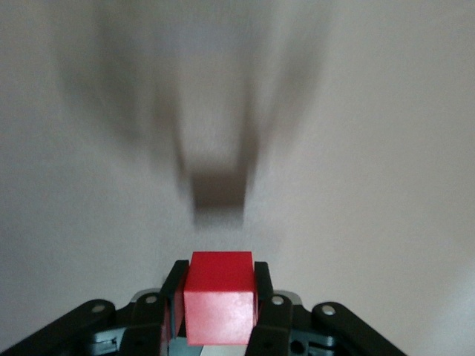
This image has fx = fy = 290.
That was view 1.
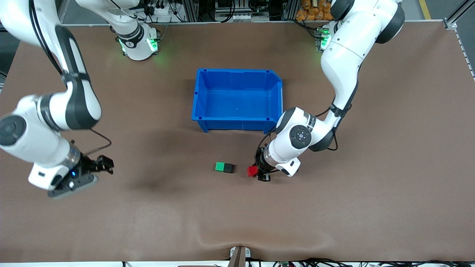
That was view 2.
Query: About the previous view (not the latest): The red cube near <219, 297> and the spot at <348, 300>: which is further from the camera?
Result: the spot at <348, 300>
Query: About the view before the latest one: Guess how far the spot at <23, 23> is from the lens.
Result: 5.8 inches
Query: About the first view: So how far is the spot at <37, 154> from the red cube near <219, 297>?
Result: 6.0 inches
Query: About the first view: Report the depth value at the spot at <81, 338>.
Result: 3.8 inches
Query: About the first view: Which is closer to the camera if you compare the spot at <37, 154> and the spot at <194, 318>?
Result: the spot at <194, 318>
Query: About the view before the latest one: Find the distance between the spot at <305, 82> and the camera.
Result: 6.6 inches
